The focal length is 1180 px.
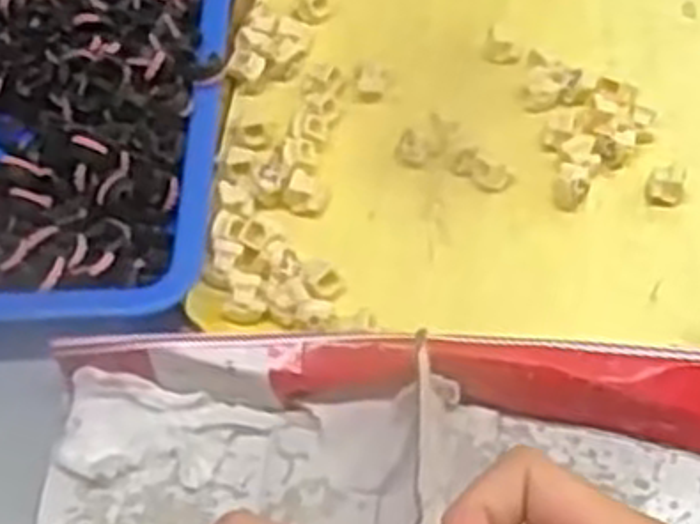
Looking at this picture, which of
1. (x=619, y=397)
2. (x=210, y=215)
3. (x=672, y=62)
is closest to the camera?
(x=619, y=397)

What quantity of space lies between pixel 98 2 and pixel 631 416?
0.901 ft

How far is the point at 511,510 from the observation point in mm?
287

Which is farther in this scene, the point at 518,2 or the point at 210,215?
the point at 518,2

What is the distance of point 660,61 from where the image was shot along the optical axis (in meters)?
0.484

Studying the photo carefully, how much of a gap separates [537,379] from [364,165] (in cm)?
12.9

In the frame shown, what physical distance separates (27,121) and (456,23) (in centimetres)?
18.1

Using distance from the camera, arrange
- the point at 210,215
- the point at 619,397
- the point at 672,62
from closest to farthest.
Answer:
1. the point at 619,397
2. the point at 210,215
3. the point at 672,62

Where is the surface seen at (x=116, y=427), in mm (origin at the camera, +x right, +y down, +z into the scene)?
(-75, 54, 398)

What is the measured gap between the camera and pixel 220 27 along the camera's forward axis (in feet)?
1.593

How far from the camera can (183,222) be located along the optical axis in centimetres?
42.7

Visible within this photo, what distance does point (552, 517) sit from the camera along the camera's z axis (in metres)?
0.285

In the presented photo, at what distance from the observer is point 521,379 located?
1.241 feet

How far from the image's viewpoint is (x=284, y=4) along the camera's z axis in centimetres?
50.9

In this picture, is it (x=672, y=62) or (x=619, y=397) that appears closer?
(x=619, y=397)

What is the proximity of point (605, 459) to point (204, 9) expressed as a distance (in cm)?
24.6

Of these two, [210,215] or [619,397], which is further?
[210,215]

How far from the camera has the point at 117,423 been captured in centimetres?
39.8

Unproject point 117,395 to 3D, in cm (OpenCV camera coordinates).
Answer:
(-7.5, 4.4, 40.1)

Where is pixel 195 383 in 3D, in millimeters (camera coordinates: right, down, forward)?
(-49, 39, 396)

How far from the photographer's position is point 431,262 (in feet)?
1.438

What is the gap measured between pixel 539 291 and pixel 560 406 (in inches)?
2.29

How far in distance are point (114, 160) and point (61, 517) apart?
13.0 centimetres
